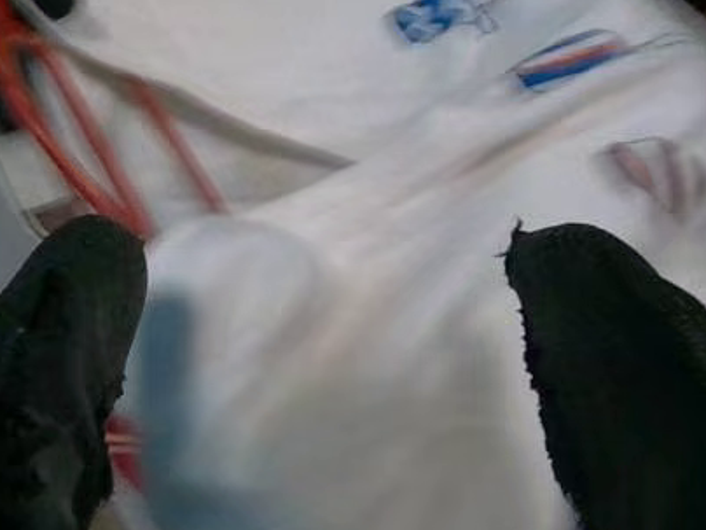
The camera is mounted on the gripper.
Comparing how far point (142, 149) and point (467, 53) are from the camera, the nearer is point (142, 149).
A string stretched from point (467, 53) to point (187, 76) would measure 0.12 metres.
Measured from the camera, point (46, 455) is 0.06 metres away.
The photo places point (168, 123) at a depth of 0.27 metres.
The z-distance from the camera to point (93, 495) is 0.08 metres.
